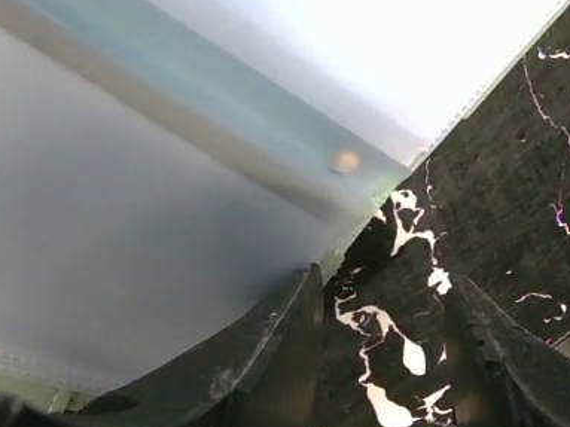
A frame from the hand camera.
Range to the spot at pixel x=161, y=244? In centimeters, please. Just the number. 14.2
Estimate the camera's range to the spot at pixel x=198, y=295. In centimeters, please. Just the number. 15.1
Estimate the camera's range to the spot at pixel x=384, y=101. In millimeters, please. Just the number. 141
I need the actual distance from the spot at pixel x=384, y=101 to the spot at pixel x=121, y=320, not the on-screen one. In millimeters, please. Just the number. 75
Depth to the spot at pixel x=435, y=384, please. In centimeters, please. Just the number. 19.0
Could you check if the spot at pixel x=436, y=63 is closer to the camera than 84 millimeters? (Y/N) N
